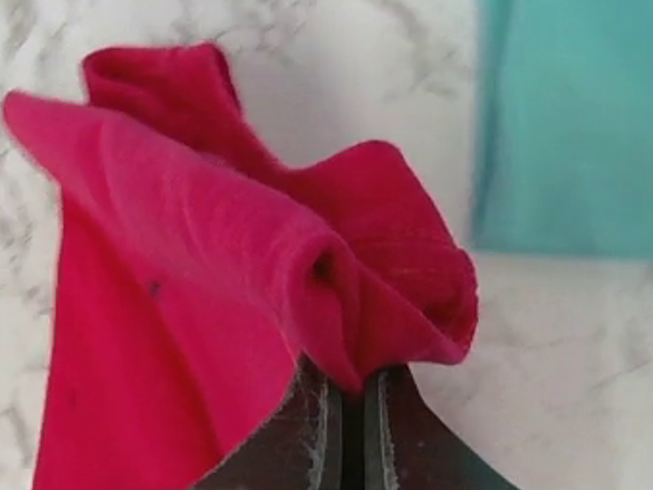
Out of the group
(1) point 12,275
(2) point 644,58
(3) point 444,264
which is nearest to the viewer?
(3) point 444,264

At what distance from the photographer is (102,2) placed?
13.63 inches

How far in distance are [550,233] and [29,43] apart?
24.5cm

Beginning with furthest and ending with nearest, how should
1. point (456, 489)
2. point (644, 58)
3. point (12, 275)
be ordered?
point (12, 275) > point (644, 58) > point (456, 489)

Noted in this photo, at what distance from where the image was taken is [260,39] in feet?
1.127

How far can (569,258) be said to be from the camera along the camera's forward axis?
327 millimetres

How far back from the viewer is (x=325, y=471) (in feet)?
0.278

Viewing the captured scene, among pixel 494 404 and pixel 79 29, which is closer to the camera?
pixel 494 404

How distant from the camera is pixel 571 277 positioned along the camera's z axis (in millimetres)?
325

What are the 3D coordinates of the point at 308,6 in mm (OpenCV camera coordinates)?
(-8, -109, 346)

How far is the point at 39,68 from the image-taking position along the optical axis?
1.122ft

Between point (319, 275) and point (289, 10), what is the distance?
24.8cm

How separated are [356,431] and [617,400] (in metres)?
0.251

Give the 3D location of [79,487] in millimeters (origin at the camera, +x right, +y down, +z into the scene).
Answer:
(-97, 96, 300)

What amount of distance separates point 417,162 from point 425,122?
0.019 m

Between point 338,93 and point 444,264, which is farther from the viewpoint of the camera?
point 338,93

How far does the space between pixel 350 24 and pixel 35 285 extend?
0.592ft

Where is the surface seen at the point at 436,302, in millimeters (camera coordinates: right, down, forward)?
(22, 11, 145)

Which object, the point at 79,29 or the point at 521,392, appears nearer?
the point at 521,392

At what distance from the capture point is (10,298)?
1.069 feet

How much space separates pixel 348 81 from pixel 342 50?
0.015 metres

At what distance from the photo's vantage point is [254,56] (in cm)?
34.2

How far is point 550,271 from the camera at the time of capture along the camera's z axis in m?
0.326
